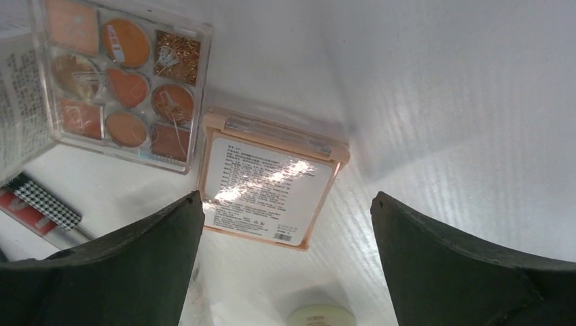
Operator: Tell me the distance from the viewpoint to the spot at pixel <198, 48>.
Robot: 11.9 cm
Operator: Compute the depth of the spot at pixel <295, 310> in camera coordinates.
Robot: 22.1 cm
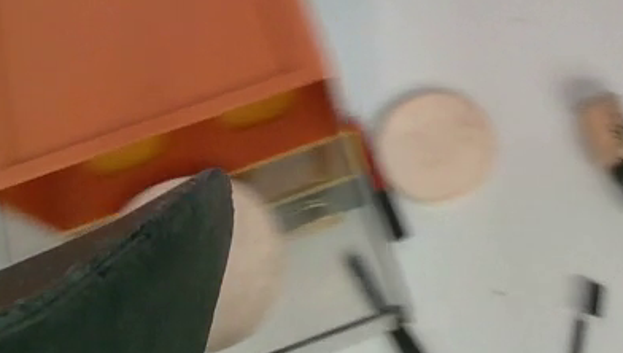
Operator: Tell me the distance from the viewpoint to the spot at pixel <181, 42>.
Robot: 33.4 cm
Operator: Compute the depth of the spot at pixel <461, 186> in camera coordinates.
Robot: 50.0 cm
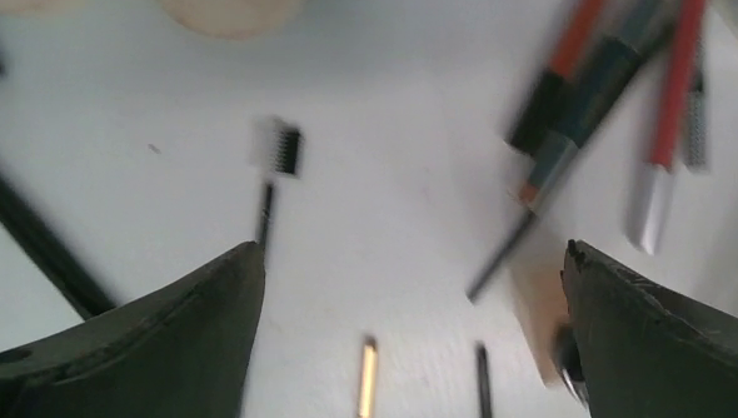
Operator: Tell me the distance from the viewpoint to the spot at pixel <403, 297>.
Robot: 27.2 cm
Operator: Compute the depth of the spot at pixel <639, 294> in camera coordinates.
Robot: 9.9 cm
